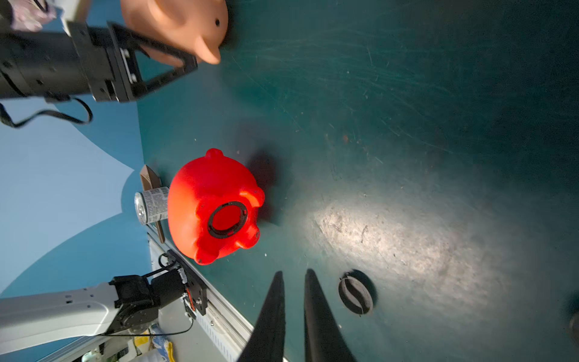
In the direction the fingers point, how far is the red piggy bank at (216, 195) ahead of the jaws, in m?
0.110

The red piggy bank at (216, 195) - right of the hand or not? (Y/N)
N.

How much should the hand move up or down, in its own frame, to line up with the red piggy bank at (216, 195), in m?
0.022 down

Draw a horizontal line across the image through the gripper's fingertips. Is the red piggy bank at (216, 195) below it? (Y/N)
N.

